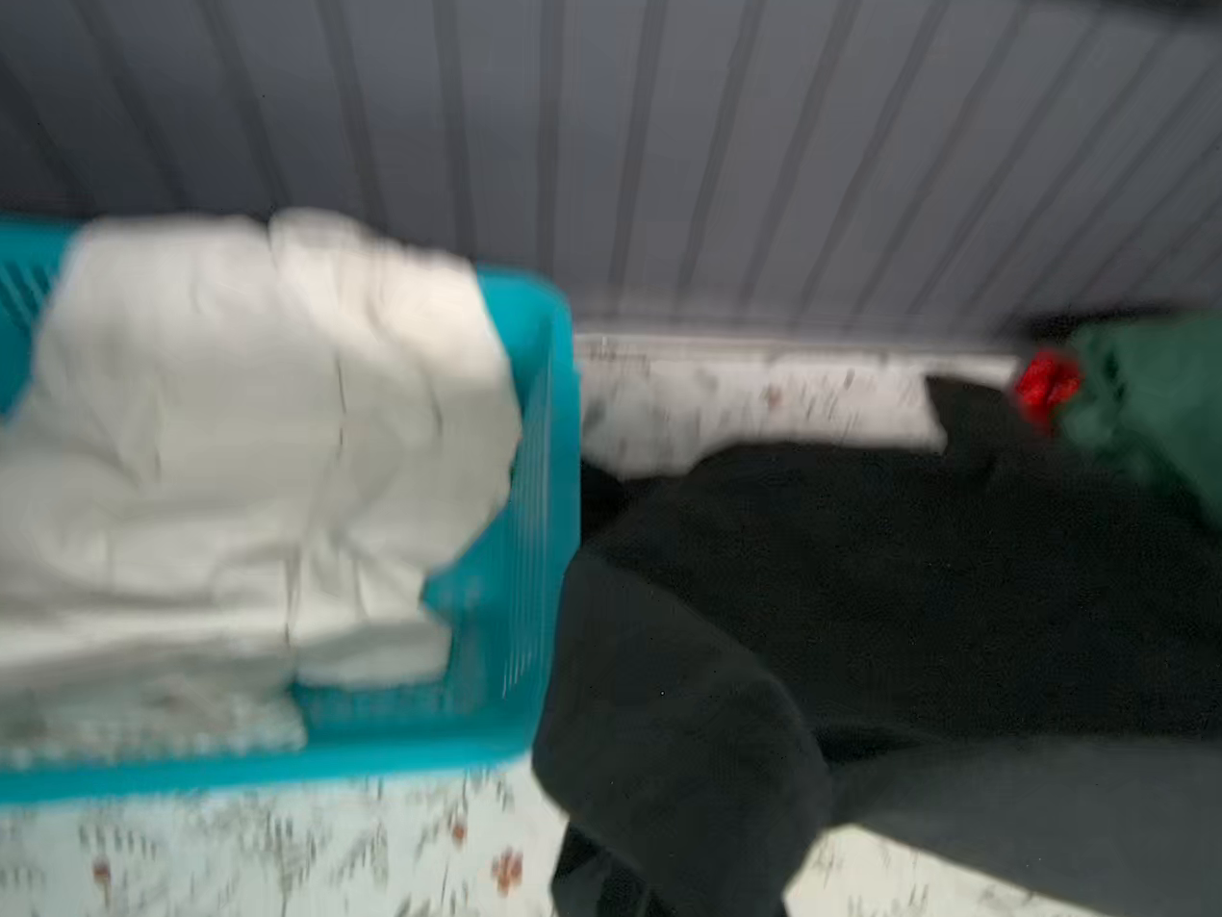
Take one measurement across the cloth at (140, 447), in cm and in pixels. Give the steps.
Actual size ≈ 21.8 cm
Opposite edges: (121, 222), (160, 672)
Size in the image = √((160 − 121)² + (672 − 222)²) = 452 px
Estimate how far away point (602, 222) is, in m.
0.480
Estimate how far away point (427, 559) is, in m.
0.396
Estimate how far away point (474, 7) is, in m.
0.354
